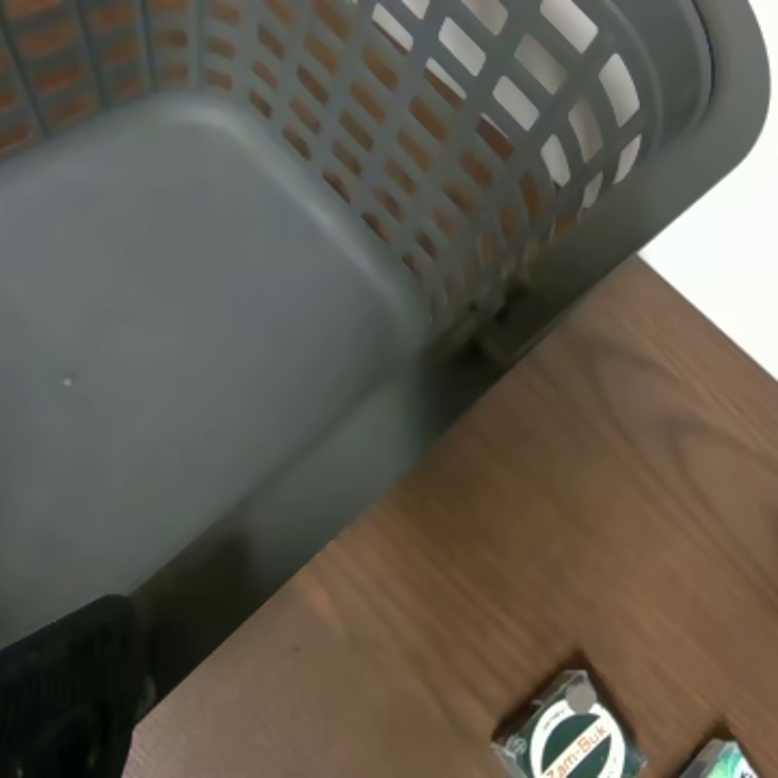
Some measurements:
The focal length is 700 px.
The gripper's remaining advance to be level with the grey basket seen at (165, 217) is 31.8 centimeters.
